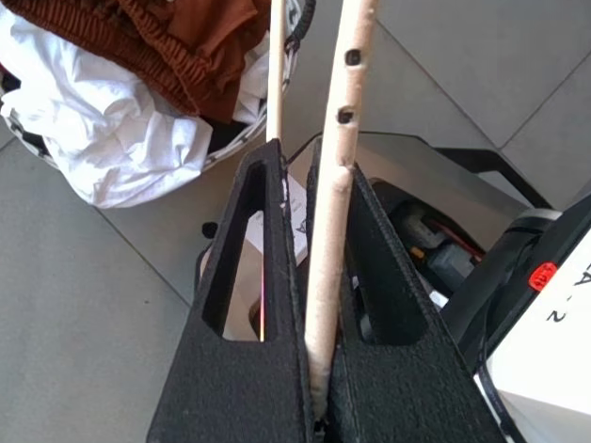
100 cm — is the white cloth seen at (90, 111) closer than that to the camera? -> yep
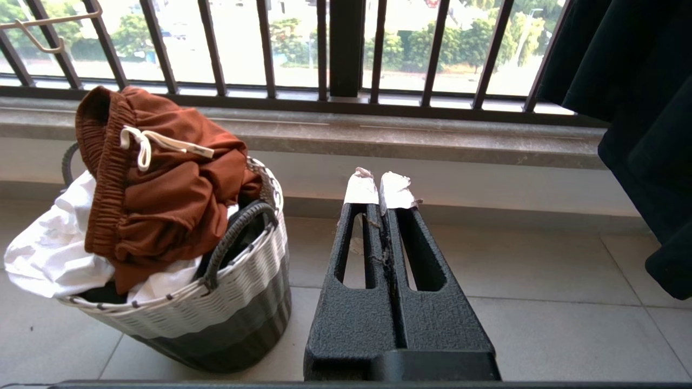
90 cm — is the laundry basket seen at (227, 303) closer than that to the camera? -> yep
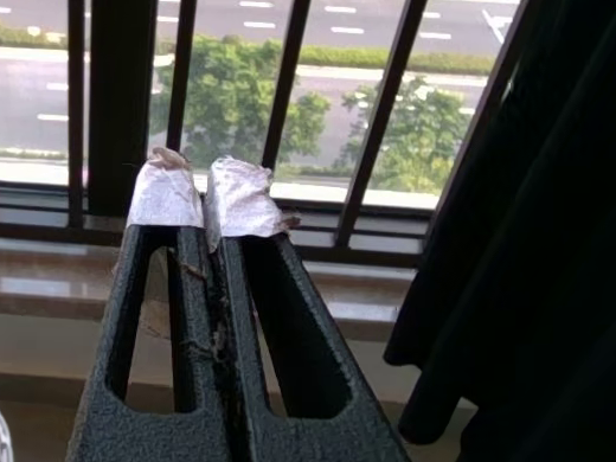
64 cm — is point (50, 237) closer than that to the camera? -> nope
